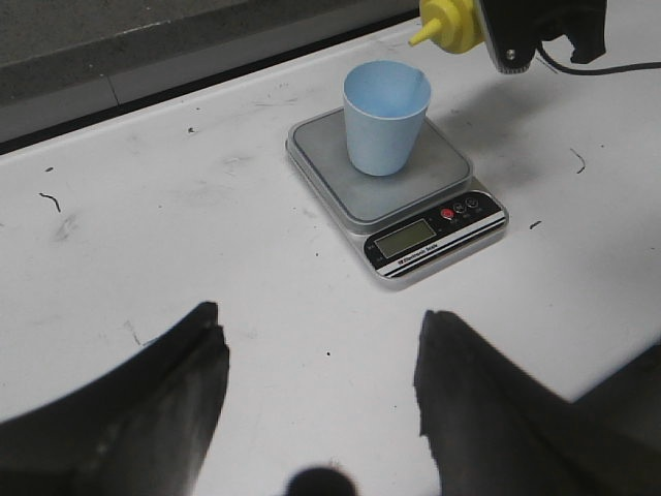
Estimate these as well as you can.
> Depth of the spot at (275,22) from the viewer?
It's roughly 59.1cm from the lens.
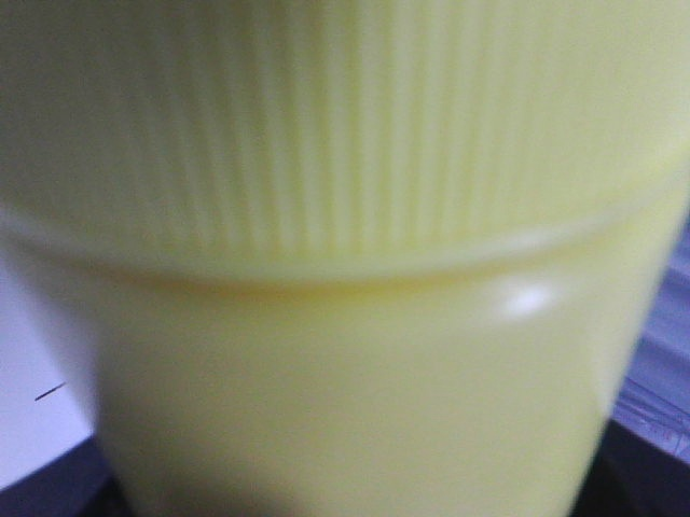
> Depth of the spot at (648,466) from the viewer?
It's roughly 8.4cm from the lens.
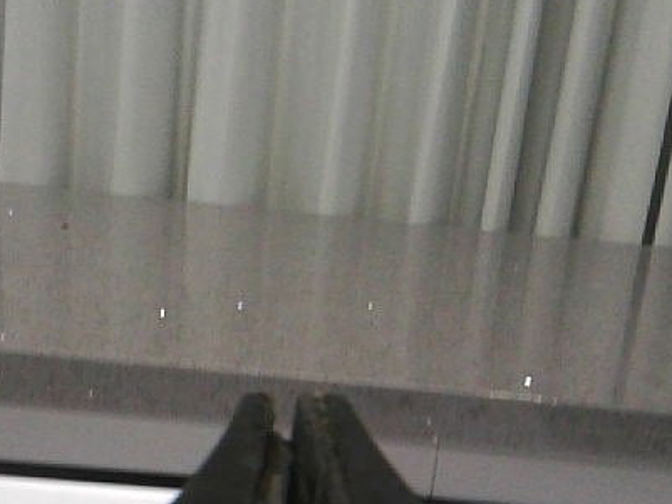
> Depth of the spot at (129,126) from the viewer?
It's roughly 113.5cm from the lens.
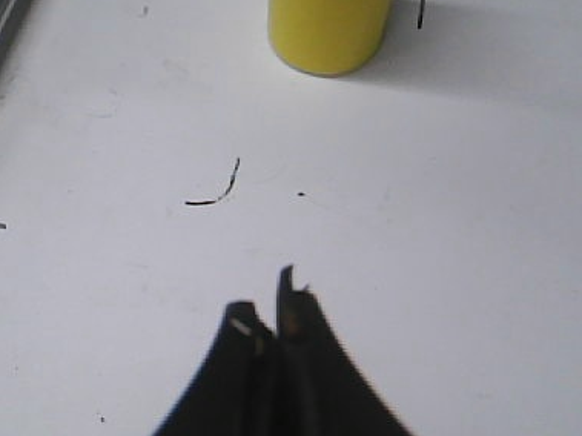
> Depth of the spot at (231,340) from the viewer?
It's roughly 9.9cm from the lens.
